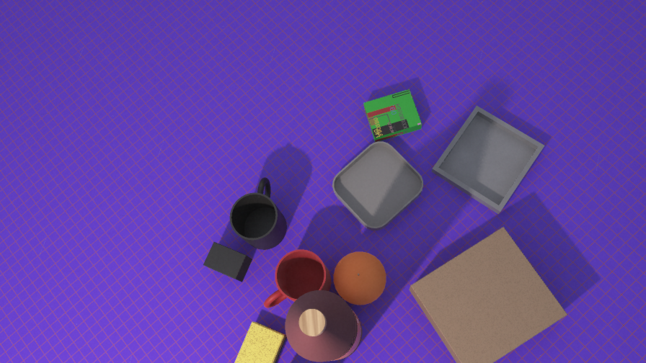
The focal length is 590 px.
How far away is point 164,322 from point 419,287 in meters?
0.433

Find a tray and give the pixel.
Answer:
[378, 186]

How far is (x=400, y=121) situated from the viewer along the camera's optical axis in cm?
103.0

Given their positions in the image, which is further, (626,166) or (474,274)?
(626,166)

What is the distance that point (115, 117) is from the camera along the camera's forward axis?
1.120m

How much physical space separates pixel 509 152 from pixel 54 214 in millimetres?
818

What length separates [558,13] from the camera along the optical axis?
3.557 feet

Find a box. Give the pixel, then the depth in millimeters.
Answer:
(228,261), 971 millimeters

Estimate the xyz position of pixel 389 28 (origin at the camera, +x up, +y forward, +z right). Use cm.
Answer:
(28.7, 111.2, 12.5)

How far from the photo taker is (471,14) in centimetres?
110.2

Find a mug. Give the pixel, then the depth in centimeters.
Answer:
[298, 276], 99.6 centimeters

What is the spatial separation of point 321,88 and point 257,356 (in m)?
0.486

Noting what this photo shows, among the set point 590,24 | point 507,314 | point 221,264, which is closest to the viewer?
point 507,314

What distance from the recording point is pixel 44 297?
103.6 cm

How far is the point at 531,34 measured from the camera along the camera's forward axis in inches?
42.45

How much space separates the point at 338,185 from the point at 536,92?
1.265ft

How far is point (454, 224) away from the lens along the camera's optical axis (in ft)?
3.270

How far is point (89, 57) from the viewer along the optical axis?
3.815ft

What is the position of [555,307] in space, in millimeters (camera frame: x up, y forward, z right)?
(-187, 877, 344)

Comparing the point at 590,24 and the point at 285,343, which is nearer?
the point at 285,343
